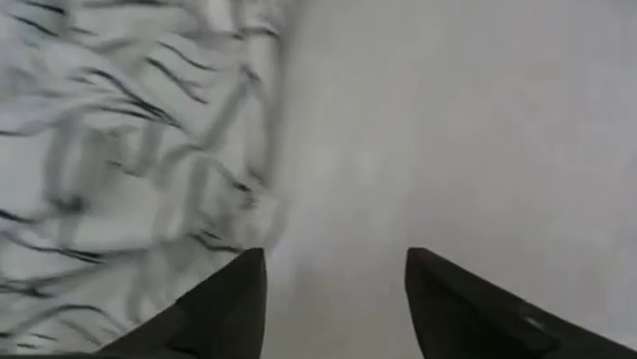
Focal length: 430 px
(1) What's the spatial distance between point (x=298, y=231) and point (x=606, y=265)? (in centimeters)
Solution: 10.9
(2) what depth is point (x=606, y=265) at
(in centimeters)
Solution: 15.4
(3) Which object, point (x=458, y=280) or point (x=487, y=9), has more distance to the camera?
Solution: point (x=487, y=9)
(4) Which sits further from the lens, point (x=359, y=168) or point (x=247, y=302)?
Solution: point (x=359, y=168)
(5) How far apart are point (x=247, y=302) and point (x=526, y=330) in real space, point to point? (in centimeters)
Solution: 4.8
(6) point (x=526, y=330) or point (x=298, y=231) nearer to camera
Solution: point (x=526, y=330)
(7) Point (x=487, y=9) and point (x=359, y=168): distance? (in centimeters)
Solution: 7.9
